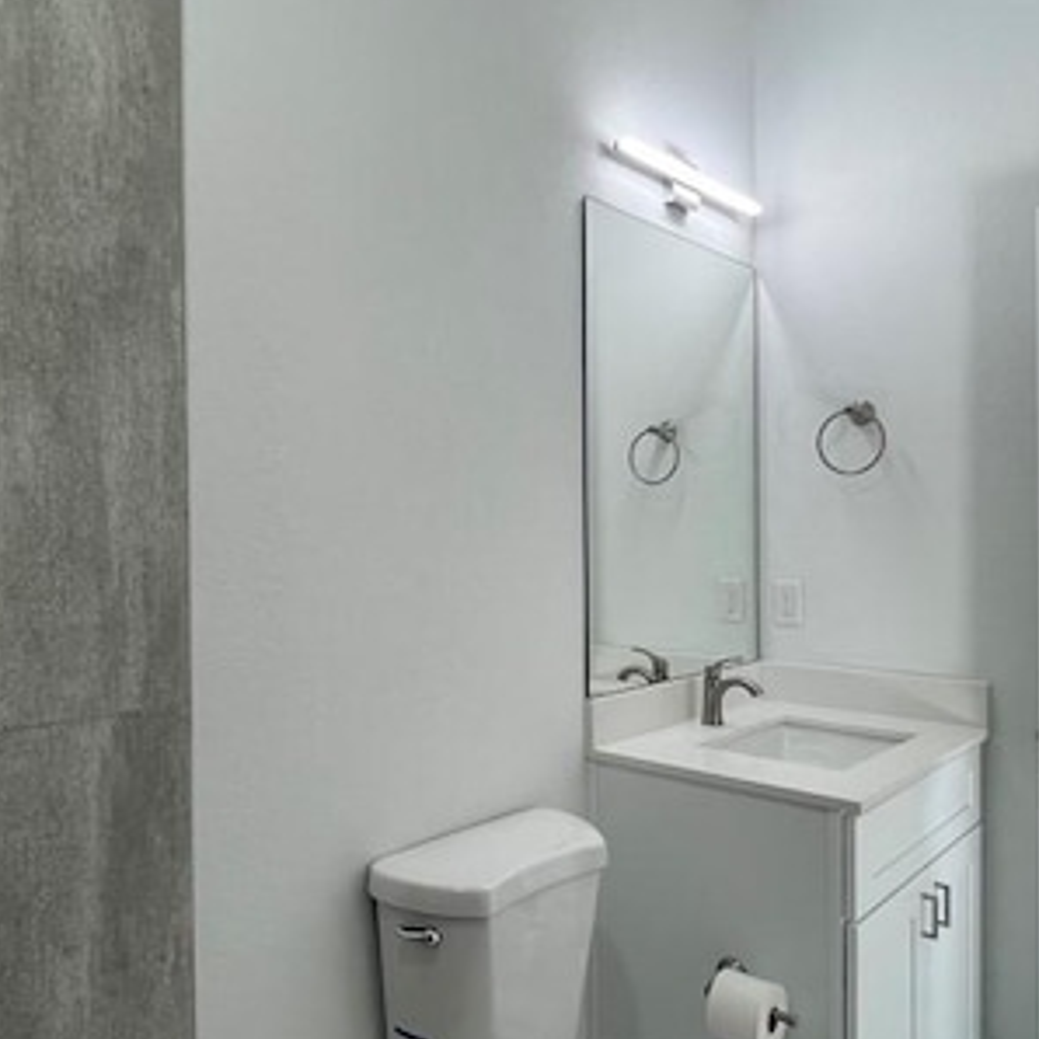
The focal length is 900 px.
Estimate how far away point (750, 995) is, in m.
1.511
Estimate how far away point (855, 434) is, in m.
2.146
